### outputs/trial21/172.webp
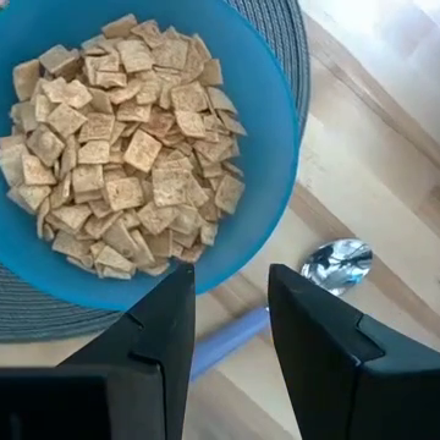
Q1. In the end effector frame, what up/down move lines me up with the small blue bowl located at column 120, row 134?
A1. Up: 2.1 cm.

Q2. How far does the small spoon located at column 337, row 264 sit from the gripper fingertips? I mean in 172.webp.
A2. 17.7 cm.

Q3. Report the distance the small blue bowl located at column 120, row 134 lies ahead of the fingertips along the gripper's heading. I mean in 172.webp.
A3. 13.7 cm.

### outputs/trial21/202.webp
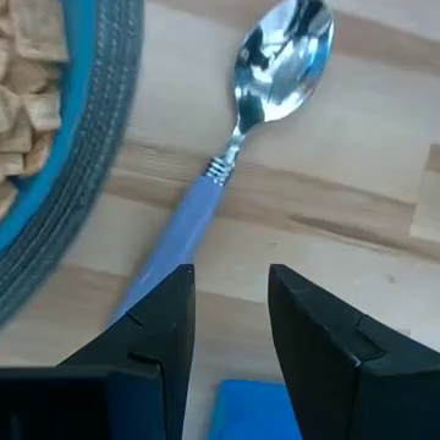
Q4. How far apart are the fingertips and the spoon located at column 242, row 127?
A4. 8.7 cm.

